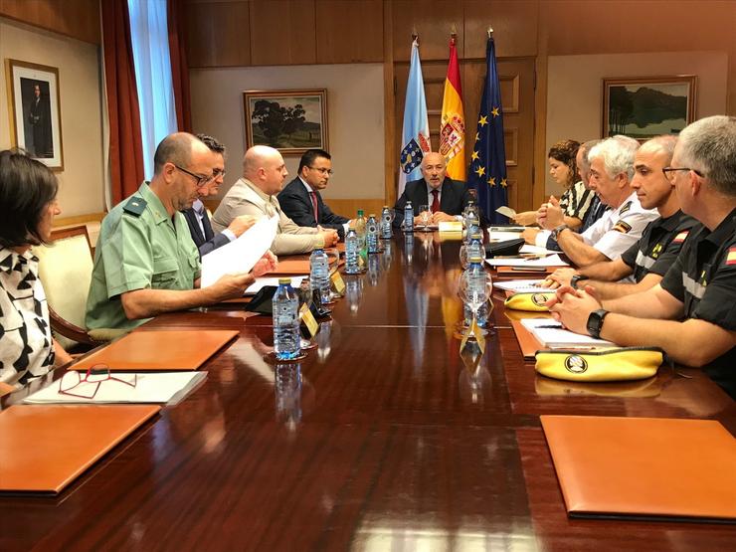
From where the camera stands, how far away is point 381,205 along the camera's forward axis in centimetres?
716

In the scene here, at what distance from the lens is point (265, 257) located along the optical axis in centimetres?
300

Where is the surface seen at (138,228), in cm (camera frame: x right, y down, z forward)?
(-83, -17, 259)

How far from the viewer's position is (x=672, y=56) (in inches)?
267

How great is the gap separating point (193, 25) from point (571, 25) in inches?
144

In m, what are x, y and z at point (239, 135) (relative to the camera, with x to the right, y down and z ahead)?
(-1.28, -1.40, 7.16)

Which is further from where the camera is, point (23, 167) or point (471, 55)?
point (471, 55)

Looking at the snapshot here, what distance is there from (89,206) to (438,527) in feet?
16.9

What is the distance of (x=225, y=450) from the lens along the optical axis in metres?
1.18

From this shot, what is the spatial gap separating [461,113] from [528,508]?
6.29 meters

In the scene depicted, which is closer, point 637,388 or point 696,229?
point 637,388

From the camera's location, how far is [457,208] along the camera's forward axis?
5.99 metres

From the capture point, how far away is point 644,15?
6828mm

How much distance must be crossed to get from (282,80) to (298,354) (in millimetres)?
5748

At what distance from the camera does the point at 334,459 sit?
3.72 feet

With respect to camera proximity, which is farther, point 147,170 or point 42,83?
point 147,170

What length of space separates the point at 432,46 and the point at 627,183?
3929 millimetres

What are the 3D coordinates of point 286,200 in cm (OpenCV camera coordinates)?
(-57, -53, 506)

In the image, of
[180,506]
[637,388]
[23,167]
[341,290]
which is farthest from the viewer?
[341,290]

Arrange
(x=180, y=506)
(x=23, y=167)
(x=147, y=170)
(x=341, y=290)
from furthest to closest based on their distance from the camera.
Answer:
(x=147, y=170) → (x=341, y=290) → (x=23, y=167) → (x=180, y=506)

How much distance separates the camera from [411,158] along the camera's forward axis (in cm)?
694

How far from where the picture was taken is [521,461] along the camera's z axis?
1110 mm

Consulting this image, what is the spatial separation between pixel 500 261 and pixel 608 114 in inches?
167
